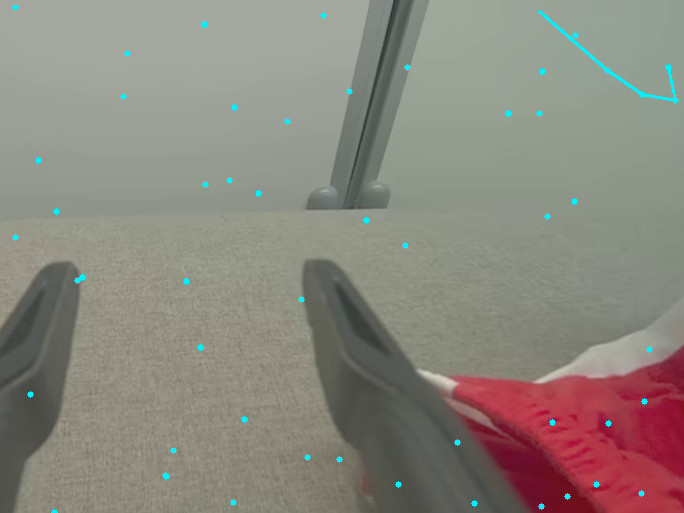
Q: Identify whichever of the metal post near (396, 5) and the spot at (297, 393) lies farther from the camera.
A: the metal post near (396, 5)
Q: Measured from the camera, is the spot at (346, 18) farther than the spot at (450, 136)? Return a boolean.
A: false
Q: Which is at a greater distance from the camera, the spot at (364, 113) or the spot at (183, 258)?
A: the spot at (364, 113)
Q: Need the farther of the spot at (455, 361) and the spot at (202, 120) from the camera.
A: the spot at (202, 120)
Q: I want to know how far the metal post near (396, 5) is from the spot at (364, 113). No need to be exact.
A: 0.13 meters
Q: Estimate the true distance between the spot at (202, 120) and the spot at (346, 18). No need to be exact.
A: 0.19 meters
